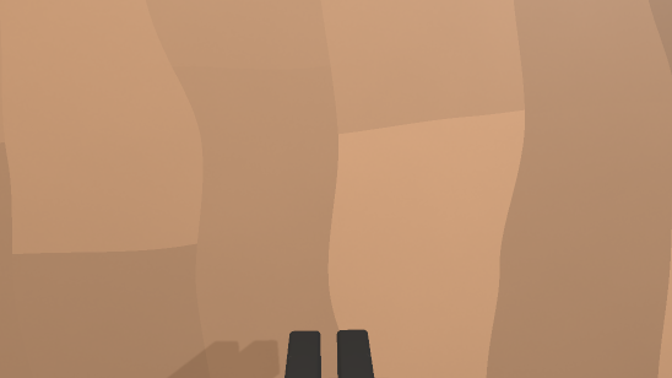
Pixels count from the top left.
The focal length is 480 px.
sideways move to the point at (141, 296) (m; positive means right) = -0.049
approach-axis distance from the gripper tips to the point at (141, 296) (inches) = 0.8
